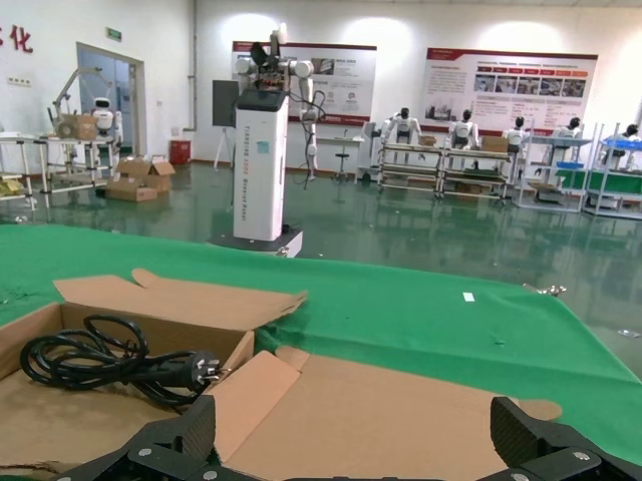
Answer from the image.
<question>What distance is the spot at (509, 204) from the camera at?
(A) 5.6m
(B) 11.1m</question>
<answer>A</answer>
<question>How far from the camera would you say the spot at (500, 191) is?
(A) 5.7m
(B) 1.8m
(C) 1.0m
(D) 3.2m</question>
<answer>A</answer>
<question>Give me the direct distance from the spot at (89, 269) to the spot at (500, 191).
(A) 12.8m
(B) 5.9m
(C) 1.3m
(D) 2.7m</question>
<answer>B</answer>
